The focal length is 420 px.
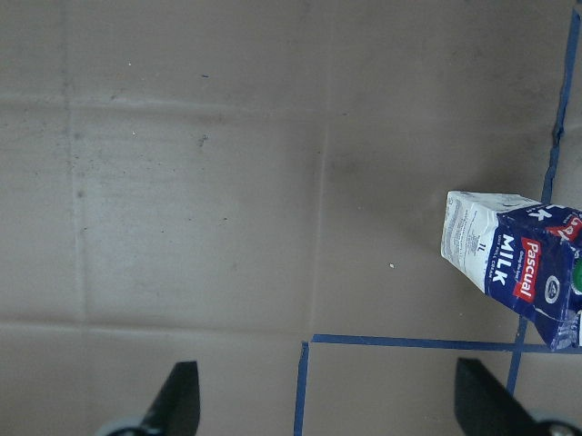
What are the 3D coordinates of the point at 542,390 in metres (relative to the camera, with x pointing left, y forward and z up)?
(-0.288, 0.483, -0.197)

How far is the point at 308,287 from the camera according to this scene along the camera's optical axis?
453 mm

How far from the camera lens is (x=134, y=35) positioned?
1.300 ft

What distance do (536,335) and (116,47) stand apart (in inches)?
20.89

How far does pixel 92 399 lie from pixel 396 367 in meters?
0.346

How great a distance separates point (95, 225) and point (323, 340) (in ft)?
0.890

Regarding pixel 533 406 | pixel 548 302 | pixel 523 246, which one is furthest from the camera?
pixel 533 406

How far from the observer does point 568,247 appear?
0.843 feet

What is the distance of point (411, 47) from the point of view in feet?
1.315

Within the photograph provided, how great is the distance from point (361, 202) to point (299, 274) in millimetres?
101

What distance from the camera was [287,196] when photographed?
43.1 centimetres

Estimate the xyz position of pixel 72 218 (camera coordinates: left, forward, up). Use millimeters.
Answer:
(227, 434, 1)

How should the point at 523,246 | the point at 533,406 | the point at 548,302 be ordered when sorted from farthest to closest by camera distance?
the point at 533,406 → the point at 523,246 → the point at 548,302

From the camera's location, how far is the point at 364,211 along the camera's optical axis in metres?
0.435

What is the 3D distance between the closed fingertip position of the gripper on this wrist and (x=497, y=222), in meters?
0.231

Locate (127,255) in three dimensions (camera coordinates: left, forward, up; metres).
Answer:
(0.173, 0.443, -0.038)

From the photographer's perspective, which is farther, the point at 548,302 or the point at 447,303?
the point at 447,303

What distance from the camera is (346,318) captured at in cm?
46.1

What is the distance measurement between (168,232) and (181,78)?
0.508 ft

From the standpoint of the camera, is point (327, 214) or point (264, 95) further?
point (327, 214)

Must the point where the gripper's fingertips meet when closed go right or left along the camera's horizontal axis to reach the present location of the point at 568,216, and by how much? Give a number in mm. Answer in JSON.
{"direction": "right", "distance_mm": 176}

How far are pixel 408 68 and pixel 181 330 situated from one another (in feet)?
1.176

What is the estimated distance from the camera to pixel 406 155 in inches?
16.66

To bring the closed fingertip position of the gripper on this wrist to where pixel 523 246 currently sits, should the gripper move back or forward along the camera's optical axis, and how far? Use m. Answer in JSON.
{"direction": "forward", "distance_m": 0.141}

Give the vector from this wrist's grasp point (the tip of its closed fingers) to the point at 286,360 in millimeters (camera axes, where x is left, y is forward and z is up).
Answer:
(18, 311, -99)

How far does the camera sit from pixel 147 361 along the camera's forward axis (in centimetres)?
47.0

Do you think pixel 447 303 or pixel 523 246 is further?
pixel 447 303
